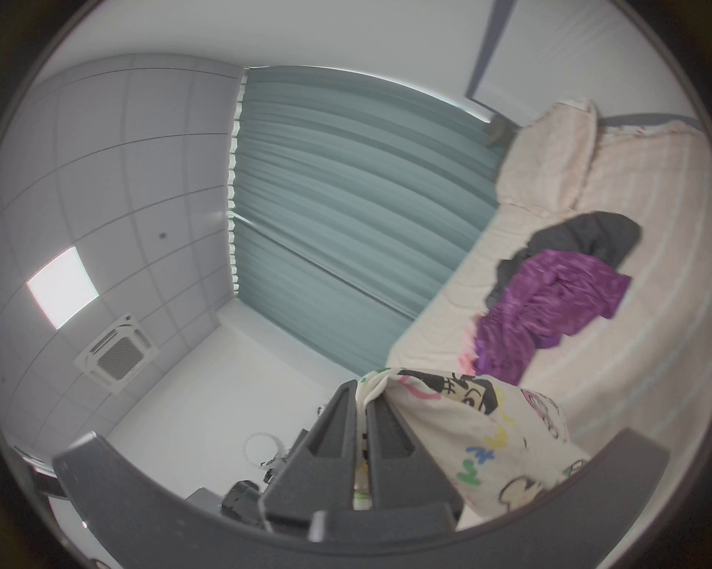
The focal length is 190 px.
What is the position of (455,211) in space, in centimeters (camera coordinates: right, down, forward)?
(76.8, -56.2, 130.5)

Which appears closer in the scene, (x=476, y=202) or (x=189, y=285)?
(x=476, y=202)

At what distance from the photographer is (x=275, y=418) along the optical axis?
7.628 ft

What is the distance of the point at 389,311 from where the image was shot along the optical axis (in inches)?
80.27

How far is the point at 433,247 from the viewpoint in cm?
151.4

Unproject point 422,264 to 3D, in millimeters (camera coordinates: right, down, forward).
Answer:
(589, -179, 1633)

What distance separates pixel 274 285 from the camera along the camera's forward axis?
2550 millimetres

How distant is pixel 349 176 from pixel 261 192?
3.443 feet

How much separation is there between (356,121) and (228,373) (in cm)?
358.9

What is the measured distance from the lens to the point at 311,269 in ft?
6.99

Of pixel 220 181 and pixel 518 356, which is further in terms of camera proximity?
pixel 220 181

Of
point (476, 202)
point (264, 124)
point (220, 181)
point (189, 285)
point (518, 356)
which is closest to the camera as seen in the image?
point (518, 356)

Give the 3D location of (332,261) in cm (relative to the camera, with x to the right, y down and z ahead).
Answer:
(-23.2, -24.3, 195.6)

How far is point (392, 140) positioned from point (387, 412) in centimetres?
162.9

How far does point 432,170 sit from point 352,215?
764 mm

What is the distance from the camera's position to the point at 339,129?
126.9cm

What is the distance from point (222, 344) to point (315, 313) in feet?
6.11

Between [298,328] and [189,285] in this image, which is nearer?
[189,285]

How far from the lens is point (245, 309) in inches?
121.93

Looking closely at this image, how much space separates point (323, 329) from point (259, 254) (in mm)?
1353

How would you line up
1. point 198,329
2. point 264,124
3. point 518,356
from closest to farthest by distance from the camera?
point 518,356 < point 264,124 < point 198,329

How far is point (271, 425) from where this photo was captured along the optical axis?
2239mm

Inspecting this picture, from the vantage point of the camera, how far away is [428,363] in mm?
920
